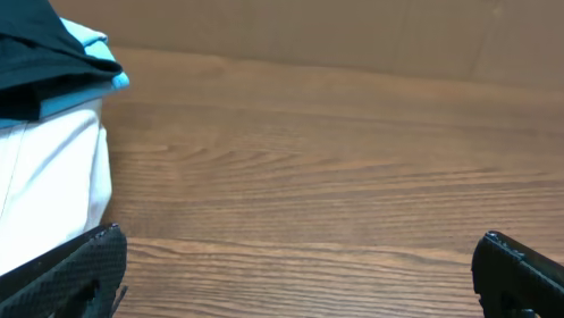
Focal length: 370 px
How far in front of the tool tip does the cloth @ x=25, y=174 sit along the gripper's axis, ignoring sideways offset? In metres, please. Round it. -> Still 0.11 metres.
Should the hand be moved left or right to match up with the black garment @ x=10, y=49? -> Going by the photo, left.
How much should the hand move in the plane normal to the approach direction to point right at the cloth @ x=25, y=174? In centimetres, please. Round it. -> The gripper should go 17 centimetres to the left and 6 centimetres down.
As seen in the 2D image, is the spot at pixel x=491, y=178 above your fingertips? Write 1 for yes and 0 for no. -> 1.
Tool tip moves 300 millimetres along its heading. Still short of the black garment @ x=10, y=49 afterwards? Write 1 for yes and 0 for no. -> 0
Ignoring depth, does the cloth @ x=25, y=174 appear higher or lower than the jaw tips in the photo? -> The cloth @ x=25, y=174 is higher in the photo.
